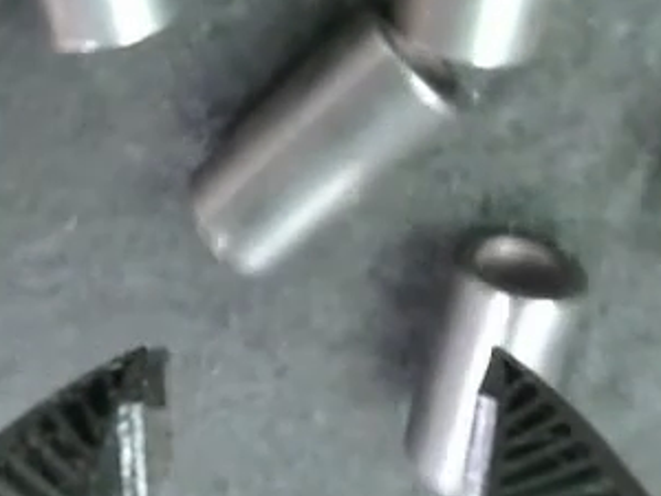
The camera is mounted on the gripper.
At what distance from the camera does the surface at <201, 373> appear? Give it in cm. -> 17.3 centimetres
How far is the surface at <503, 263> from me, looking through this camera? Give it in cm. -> 15.7 centimetres
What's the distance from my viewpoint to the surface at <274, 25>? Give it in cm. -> 14.0 centimetres
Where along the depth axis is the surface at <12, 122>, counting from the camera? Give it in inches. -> 5.8 inches
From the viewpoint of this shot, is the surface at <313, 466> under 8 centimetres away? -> nope
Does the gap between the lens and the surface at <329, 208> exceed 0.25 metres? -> nope
